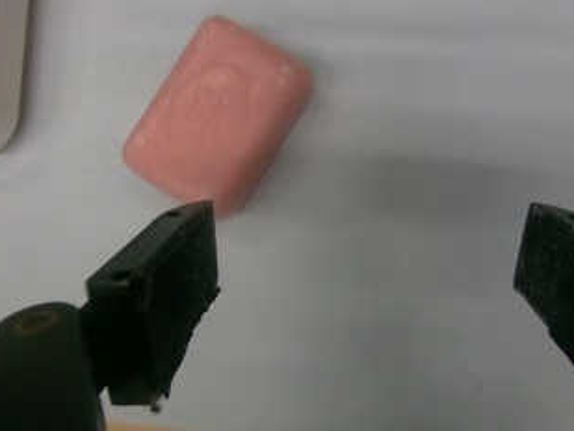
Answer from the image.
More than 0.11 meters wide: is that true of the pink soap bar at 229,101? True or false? false
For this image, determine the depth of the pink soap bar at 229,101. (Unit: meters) 0.165
